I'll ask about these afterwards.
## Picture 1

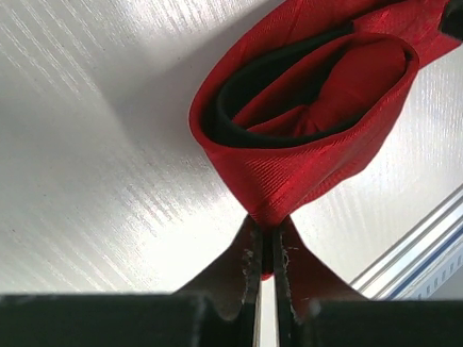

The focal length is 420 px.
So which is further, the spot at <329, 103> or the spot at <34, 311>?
spot at <329, 103>

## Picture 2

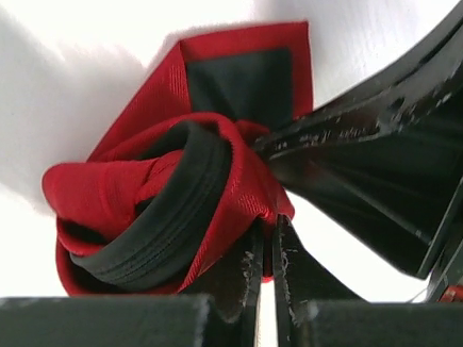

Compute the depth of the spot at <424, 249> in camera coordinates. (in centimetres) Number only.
13.0

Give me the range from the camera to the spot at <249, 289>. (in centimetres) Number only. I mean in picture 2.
8.1

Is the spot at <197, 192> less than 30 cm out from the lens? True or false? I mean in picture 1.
true

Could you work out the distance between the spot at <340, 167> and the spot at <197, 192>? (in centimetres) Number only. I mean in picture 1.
6.5

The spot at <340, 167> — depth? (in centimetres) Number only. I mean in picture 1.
12.7

